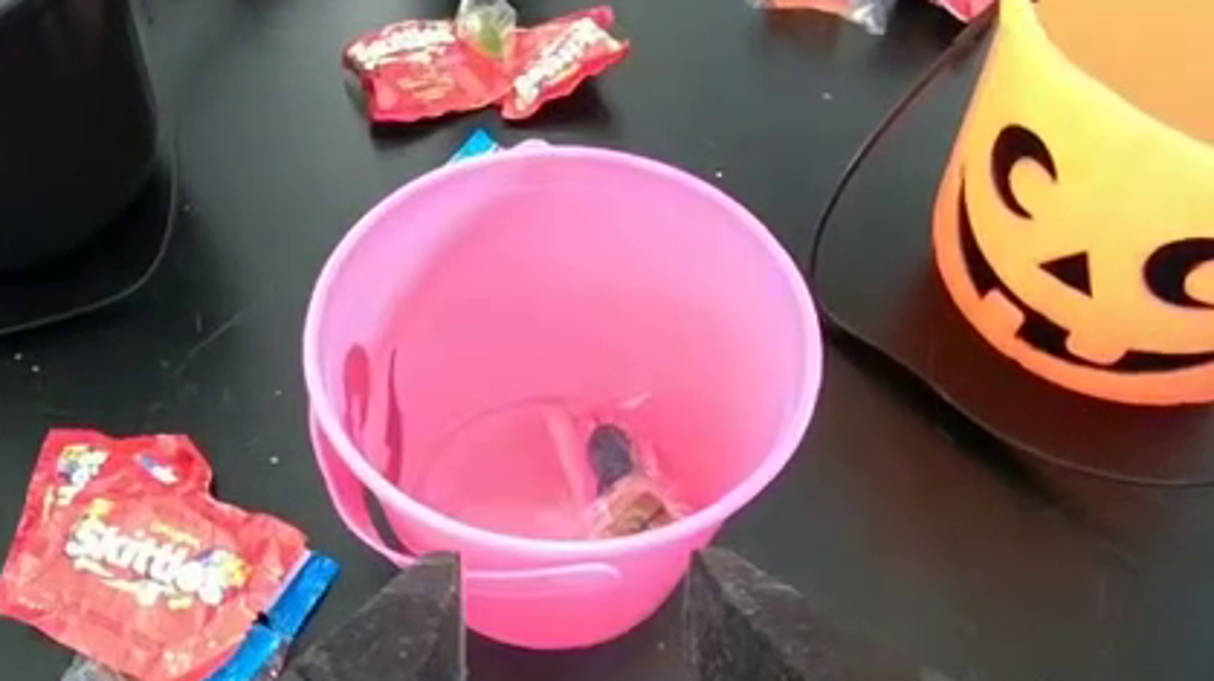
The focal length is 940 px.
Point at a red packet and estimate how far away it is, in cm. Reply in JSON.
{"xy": [569, 50], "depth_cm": 47.8}
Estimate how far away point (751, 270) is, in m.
0.288
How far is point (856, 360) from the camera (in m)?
0.399
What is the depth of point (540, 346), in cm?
35.9
